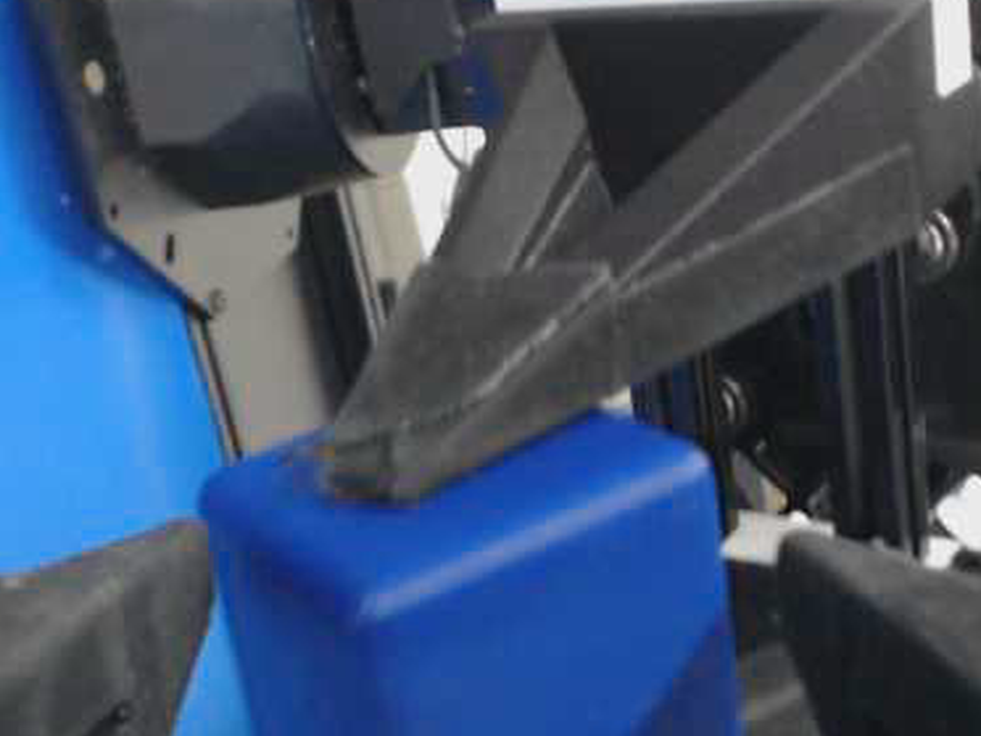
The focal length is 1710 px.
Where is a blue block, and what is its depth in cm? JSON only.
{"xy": [489, 666], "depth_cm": 15.6}
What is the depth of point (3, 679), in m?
0.11
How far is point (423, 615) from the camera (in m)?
0.15
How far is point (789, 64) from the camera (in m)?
0.20
